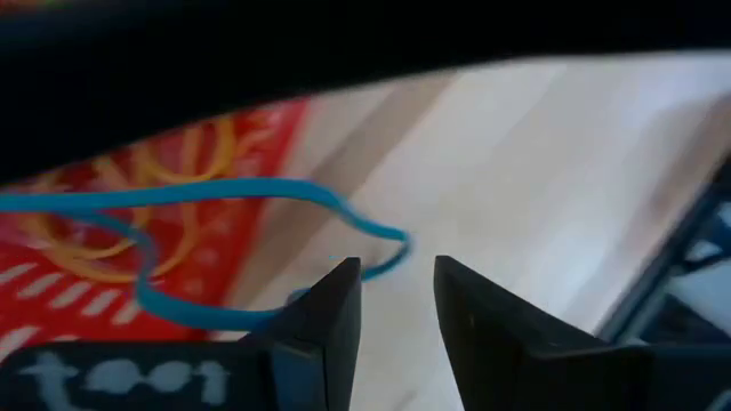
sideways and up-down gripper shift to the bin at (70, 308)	left: 94 mm, down: 6 mm
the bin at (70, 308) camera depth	103 mm
